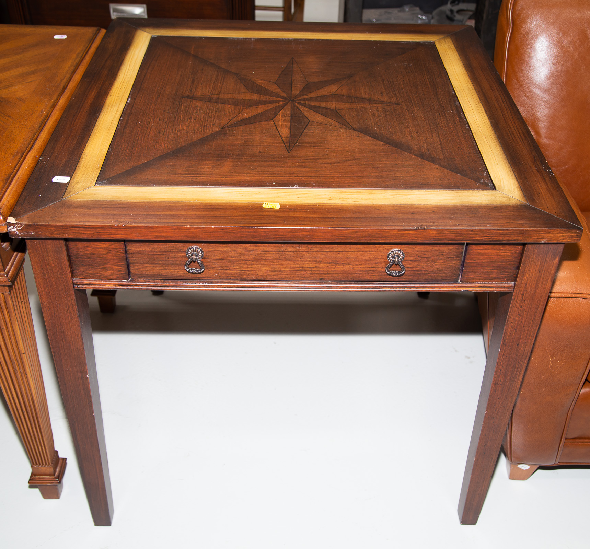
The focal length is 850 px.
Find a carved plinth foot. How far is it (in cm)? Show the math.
Pixel: (49, 478)
Edges: (41, 494), (59, 456)
Apparent span = √((59 - 41)² + (494 - 456)²) = 42 px
True span ≈ 8.0 cm
Depth = focal length × true span / apparent span = 850 × 8.0 / 42 = 161.9 cm
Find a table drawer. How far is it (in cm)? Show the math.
Pixel: (293, 260)
Edges: (128, 260), (459, 263)
Apparent span = √((459 - 128)² + (263 - 260)²) = 331 px
True span ≈ 50.9 cm
Depth = focal length × true span / apparent span = 850 × 50.9 / 331 = 130.7 cm
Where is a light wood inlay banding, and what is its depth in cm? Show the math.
Pixel: (294, 196)
Edges: (71, 196), (517, 203)
Apparent span = √((517 - 71)² + (203 - 196)²) = 446 px
True span ≈ 67.9 cm
Depth = focal length × true span / apparent span = 850 × 67.9 / 446 = 129.4 cm
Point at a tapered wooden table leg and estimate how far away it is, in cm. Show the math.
Pixel: (74, 370)
Edges: (48, 240), (107, 525)
Apparent span = √((107 - 48)² + (525 - 240)²) = 291 px
True span ≈ 47.4 cm
Depth = focal length × true span / apparent span = 850 × 47.4 / 291 = 138.5 cm
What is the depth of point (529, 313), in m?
1.344
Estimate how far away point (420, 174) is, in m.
1.337
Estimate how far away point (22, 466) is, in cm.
169.5
